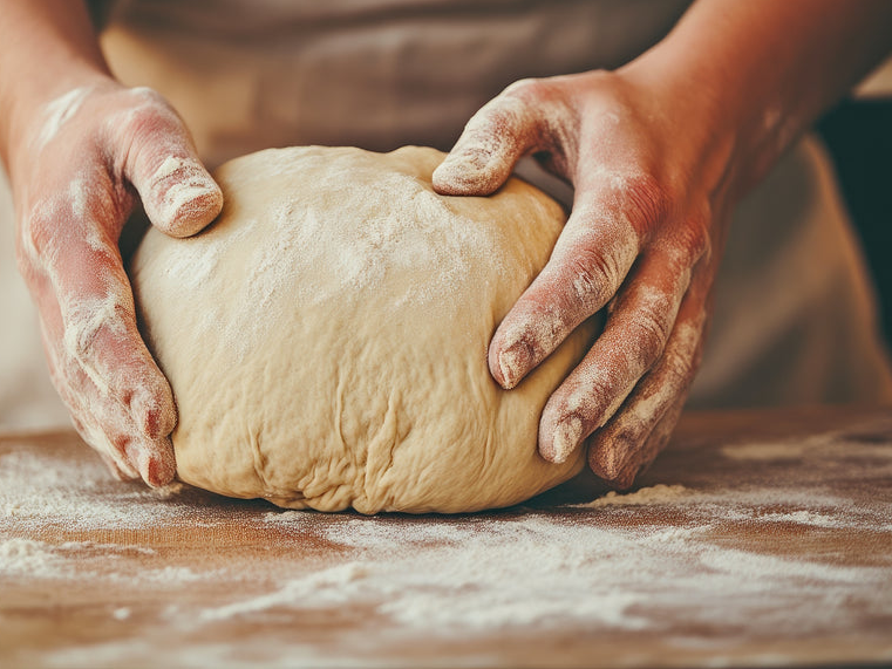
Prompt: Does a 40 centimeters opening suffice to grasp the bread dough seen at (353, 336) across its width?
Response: yes

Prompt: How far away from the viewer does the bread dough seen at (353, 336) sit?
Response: around 64.5 centimeters

